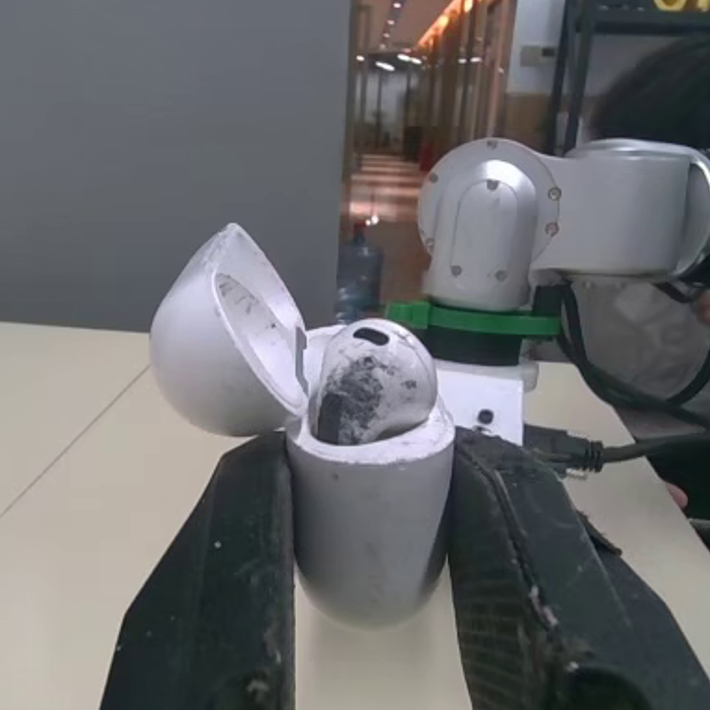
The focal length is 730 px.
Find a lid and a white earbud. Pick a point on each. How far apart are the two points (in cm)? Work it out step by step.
Lid: at (227, 328), depth: about 8.9 cm
White earbud: at (376, 393), depth: about 8.2 cm
Gap across the image: about 1.9 cm
Depth gap = 8.9 - 8.2 = 0.7 cm
Distance = sqrt(gap across the image^2 + depth gap^2) = sqrt(1.9^2 + 0.7^2) = 2.0 cm
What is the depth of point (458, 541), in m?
0.08
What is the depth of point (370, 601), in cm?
8.6
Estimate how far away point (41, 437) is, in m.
0.49
